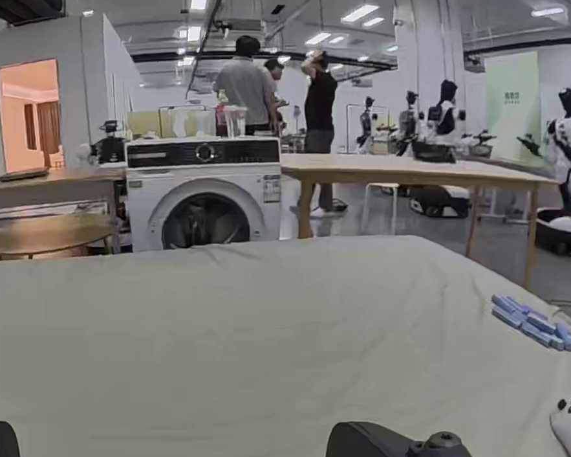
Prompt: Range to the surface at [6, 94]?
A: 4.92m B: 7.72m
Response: A

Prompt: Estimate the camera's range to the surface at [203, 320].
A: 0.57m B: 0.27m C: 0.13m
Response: A

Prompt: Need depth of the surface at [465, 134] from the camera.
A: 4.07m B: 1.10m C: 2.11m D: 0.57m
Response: A

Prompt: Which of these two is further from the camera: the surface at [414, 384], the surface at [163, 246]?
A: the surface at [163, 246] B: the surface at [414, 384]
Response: A

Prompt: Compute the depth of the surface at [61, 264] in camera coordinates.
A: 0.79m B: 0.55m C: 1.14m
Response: A

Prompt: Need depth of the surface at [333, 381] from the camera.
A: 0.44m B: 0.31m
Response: A

